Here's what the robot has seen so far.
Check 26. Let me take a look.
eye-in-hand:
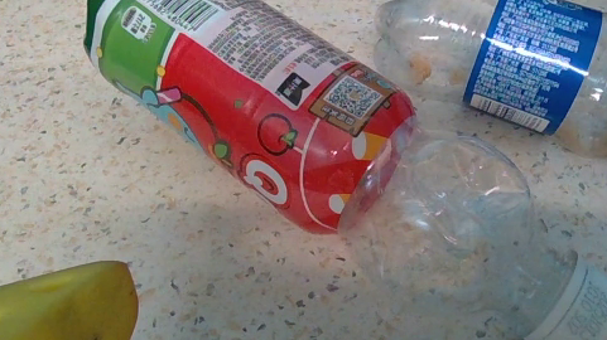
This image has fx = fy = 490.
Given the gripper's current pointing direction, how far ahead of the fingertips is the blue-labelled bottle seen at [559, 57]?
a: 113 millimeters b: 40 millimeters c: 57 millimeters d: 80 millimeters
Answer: a
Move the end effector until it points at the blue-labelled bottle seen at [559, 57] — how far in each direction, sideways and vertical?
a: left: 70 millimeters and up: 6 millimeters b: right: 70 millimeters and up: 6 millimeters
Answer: b
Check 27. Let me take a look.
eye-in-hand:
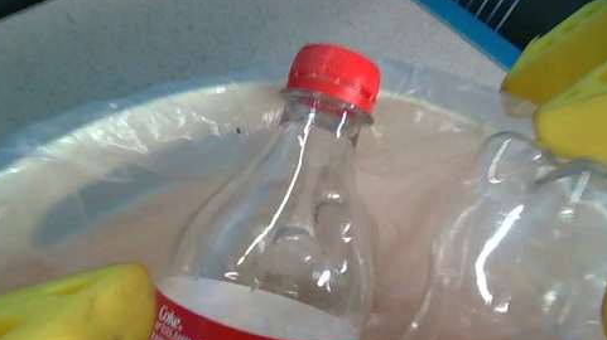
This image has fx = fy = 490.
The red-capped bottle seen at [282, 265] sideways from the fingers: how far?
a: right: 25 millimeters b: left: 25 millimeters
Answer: b
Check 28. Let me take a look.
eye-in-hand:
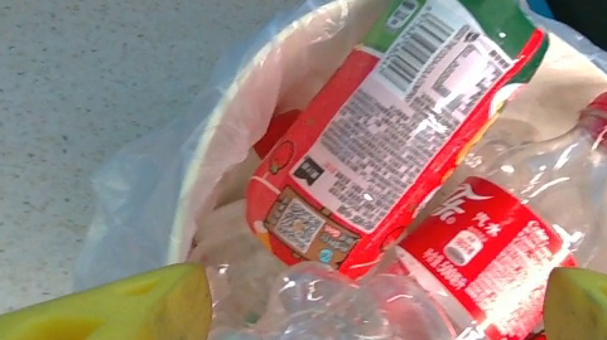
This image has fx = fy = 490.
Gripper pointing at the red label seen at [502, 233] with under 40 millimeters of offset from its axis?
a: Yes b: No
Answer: b
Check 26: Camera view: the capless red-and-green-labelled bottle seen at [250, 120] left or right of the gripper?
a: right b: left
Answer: b
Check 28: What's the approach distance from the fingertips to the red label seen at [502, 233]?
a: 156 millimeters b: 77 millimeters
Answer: b
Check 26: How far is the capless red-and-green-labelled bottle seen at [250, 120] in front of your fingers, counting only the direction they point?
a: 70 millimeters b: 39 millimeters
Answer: a
